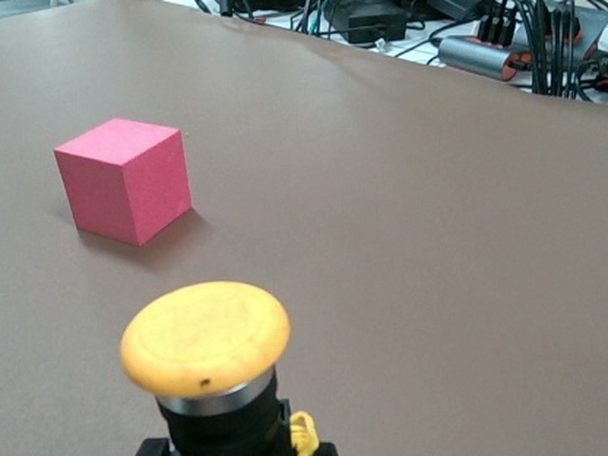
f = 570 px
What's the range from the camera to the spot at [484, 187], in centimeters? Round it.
around 43 centimeters

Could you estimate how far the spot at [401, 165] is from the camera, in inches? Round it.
around 18 inches

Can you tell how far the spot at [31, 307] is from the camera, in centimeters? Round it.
around 32 centimeters

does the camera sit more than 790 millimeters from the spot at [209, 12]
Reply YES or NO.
YES

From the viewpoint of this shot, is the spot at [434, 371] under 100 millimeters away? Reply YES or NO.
NO

